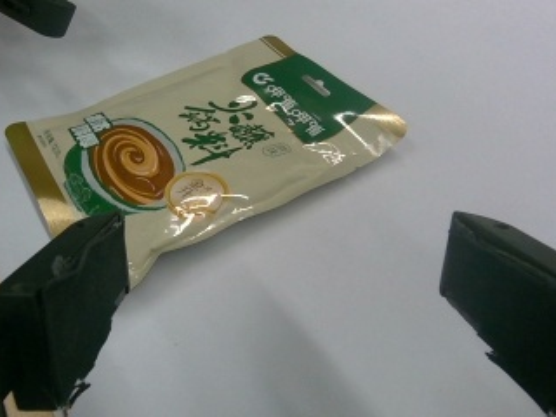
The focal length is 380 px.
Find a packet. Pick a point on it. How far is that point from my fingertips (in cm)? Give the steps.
Where the fingertips would meet: at (281, 230), depth ≈ 11.2 cm
Packet: at (207, 145), depth ≈ 19.8 cm
Forward = object depth − fingertip depth = 19.8 − 11.2 = 8.6 cm
Right of the fingertips ≈ -3.2 cm
Down from the fingertips ≈ -3.9 cm
Total distance = √(forward² + right² + down²) = √(8.6² + (-3.2)² + (-3.9)²) = 10.0 cm
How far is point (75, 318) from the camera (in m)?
0.069
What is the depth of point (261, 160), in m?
0.195
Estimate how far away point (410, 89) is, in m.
0.250
